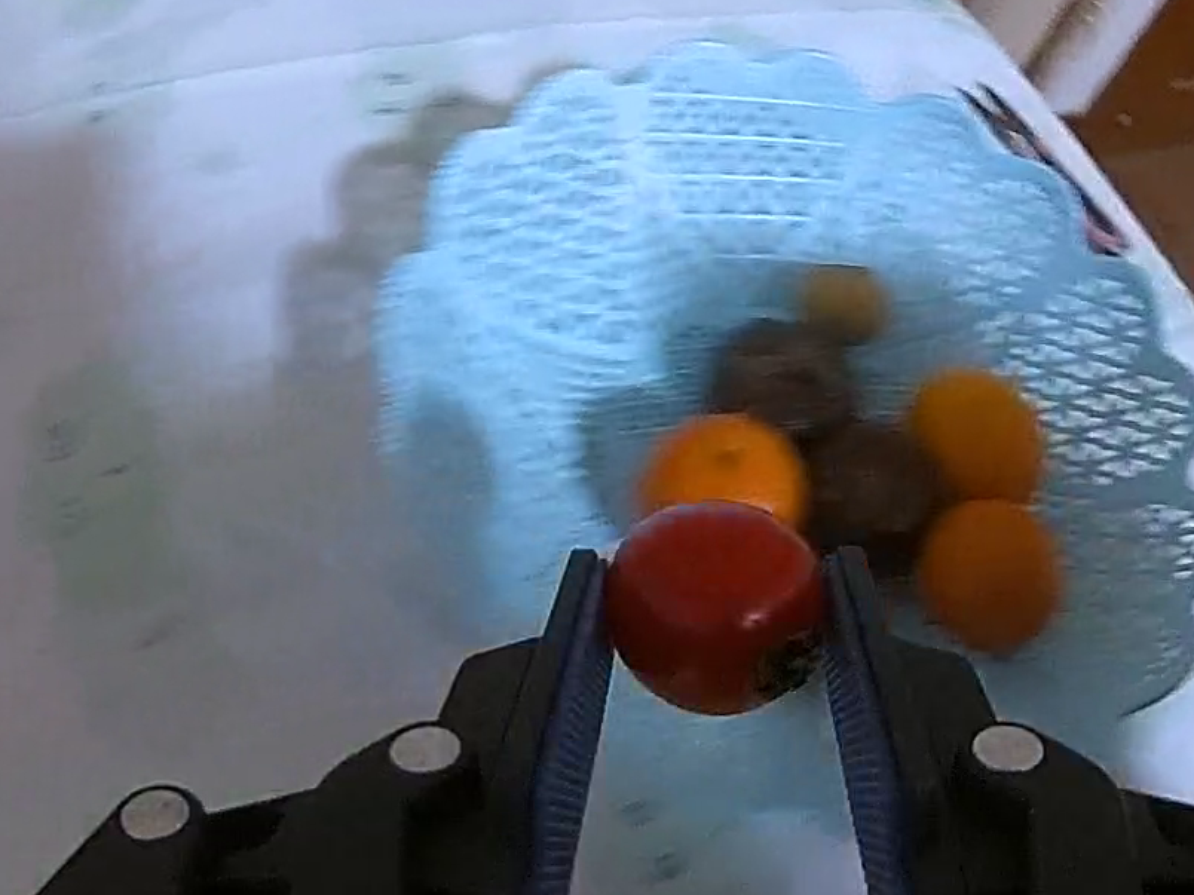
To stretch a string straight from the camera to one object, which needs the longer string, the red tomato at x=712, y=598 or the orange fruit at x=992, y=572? the orange fruit
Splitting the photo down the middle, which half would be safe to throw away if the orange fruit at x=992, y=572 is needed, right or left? left
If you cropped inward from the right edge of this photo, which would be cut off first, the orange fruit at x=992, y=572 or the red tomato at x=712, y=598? the orange fruit
